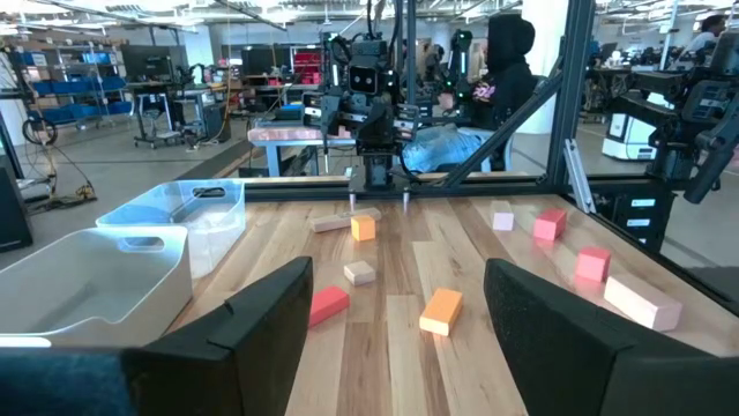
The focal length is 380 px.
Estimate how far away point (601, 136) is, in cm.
393.4
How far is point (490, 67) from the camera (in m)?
1.773
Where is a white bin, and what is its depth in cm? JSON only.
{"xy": [96, 292], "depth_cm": 43.9}
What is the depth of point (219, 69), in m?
4.156
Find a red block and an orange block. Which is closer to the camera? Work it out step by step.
Red block: pixel (550, 223), depth: about 54.5 cm
Orange block: pixel (442, 310), depth: about 38.0 cm
Depths: 38.0 < 54.5
Closer to the camera: orange block
